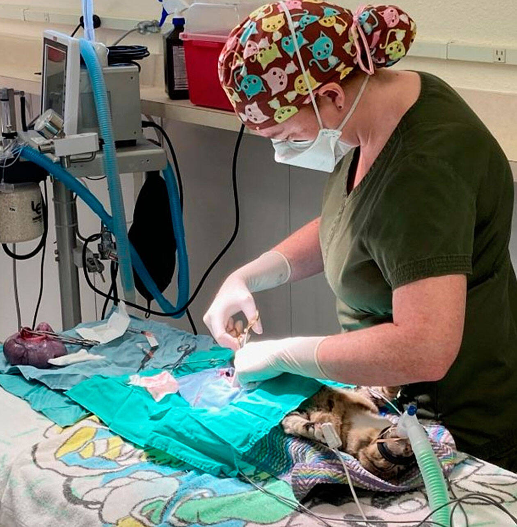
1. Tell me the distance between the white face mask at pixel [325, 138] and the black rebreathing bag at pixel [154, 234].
1.0 meters
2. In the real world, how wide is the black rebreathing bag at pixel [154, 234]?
0.1 meters
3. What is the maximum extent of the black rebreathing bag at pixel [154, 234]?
0.3 meters
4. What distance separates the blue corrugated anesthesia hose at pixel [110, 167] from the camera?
2.7 meters
